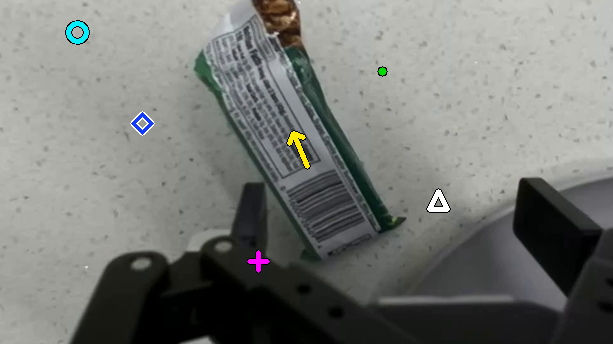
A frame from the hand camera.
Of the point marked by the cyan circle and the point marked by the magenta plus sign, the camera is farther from the point marked by the cyan circle.
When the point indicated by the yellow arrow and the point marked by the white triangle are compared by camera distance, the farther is the point marked by the white triangle.
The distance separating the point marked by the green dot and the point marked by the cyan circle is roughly 13.7 centimetres.
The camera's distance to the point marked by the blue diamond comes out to 21.7 centimetres.
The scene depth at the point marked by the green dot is 21.2 centimetres.
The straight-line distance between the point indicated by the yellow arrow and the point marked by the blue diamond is 7.5 centimetres.
